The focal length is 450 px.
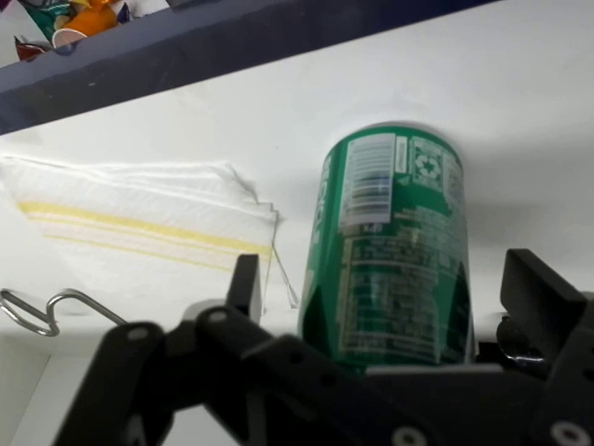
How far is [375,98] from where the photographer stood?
158 millimetres

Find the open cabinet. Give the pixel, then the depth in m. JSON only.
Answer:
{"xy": [564, 124], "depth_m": 0.154}

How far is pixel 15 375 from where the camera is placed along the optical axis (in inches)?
20.87

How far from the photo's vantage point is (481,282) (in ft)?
0.829

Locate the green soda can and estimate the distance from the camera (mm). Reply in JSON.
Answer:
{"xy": [391, 235], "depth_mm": 143}

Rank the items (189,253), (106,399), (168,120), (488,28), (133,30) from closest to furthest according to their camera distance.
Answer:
(106,399)
(488,28)
(168,120)
(133,30)
(189,253)

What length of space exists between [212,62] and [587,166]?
144mm

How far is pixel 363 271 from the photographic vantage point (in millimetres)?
139

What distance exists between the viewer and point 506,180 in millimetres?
181

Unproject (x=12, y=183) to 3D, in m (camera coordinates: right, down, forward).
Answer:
(-0.151, -0.021, 0.240)

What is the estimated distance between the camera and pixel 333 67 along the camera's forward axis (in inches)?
5.90

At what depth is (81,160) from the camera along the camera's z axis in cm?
21.4

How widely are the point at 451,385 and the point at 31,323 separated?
39.4cm

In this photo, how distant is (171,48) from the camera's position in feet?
0.626

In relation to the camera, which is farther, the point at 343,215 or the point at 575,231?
the point at 575,231

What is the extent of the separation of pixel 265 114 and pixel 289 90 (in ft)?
0.052

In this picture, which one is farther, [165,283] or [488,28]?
[165,283]

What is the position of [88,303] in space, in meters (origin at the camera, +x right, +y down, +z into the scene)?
(-0.171, 0.066, 0.371)

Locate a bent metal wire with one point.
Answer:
(51, 313)

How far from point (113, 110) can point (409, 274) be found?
133 millimetres
